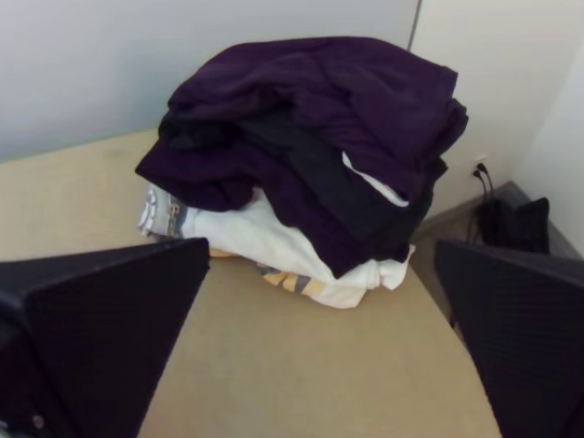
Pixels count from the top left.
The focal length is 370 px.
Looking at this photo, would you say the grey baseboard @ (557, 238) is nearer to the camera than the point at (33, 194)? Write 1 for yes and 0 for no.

0

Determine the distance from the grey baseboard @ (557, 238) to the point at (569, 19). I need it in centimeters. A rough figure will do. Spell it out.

Ninety-nine centimetres

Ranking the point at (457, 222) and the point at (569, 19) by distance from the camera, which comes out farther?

The point at (457, 222)

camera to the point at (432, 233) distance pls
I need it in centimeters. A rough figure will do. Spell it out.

One hundred forty-eight centimetres

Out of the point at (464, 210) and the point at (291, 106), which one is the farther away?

The point at (464, 210)

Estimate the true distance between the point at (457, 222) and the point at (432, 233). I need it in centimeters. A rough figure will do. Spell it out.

Fifteen centimetres

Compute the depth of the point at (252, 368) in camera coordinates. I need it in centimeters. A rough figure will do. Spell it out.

Thirty-four centimetres

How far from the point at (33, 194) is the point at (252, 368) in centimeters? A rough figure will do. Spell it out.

Thirty-eight centimetres

